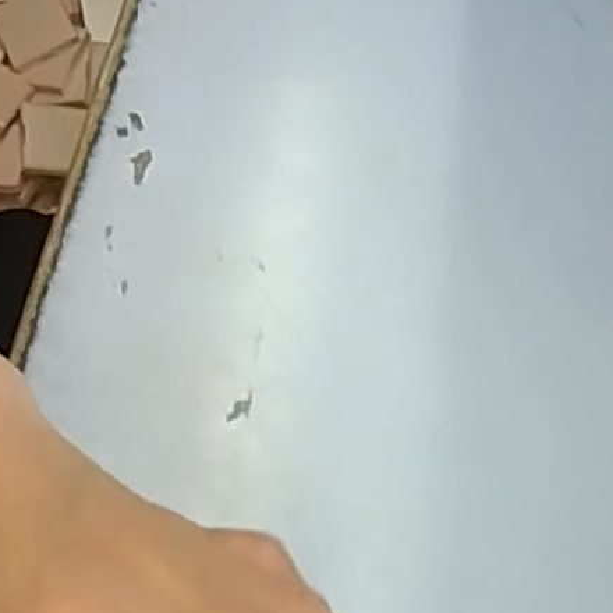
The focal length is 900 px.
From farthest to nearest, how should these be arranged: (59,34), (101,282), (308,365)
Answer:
(59,34) → (308,365) → (101,282)

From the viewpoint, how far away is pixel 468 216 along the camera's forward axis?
16.10 inches

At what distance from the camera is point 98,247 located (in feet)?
1.14

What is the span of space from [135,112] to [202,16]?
0.06 m

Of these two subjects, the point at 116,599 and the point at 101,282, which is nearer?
the point at 116,599

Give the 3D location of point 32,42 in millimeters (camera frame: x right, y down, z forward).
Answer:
(-313, -301, 981)

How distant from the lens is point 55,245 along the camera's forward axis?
344 millimetres

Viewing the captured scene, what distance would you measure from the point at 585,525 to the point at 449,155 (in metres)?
0.17

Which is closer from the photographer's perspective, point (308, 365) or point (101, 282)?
point (101, 282)

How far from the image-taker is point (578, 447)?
1.349ft

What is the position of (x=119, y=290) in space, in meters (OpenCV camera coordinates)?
(-0.072, -0.007, 0.341)

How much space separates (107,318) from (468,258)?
0.533 feet

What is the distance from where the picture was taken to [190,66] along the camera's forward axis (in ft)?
1.26

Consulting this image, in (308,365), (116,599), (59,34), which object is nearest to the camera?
(116,599)

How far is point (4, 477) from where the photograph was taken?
8.37 inches

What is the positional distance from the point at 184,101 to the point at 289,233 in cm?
7.4

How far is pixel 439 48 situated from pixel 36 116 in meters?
0.65

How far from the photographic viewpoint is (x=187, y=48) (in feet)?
1.28

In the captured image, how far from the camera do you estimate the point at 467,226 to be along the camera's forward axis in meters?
0.41

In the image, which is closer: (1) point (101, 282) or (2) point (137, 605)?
(2) point (137, 605)

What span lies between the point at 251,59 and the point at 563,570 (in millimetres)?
254

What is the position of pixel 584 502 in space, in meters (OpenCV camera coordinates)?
(0.117, 0.081, 0.408)

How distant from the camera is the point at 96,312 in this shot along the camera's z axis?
0.34m
